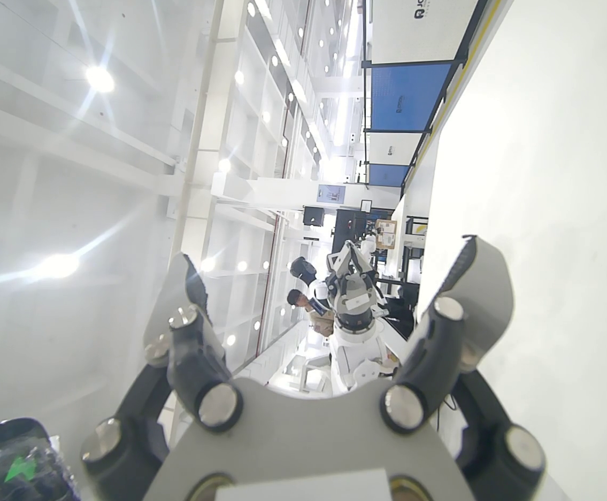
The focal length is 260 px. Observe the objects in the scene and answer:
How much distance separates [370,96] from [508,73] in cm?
327.4

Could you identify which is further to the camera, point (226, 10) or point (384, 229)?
point (226, 10)

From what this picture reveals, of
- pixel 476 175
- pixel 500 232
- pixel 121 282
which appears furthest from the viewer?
pixel 121 282

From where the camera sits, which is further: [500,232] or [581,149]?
[500,232]

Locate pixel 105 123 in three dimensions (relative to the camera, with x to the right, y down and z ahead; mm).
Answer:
(-4087, -2671, 5145)

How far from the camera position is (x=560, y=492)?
0.592 ft

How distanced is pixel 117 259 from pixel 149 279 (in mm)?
923

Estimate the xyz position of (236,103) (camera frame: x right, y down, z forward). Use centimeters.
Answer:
(-187.3, -425.7, 687.1)

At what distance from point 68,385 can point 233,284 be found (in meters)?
4.027

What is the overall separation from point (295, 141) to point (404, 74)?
6.365 m

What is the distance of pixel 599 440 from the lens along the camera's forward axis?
6.02 inches

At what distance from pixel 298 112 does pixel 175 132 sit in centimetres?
421.5

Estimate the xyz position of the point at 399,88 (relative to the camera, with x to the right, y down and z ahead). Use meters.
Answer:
(1.216, -2.015, 2.811)

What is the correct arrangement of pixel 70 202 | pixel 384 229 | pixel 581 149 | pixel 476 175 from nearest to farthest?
1. pixel 581 149
2. pixel 476 175
3. pixel 384 229
4. pixel 70 202

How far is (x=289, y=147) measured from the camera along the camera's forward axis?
28.109 ft

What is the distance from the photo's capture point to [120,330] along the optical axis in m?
5.888

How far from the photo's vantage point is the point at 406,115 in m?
3.220

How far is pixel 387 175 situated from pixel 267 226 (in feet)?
15.269

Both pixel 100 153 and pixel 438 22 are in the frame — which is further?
pixel 100 153

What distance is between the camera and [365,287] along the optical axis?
0.382 m

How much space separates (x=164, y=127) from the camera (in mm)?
6205

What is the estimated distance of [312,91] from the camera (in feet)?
26.173

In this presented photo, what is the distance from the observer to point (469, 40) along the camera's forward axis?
7.045ft
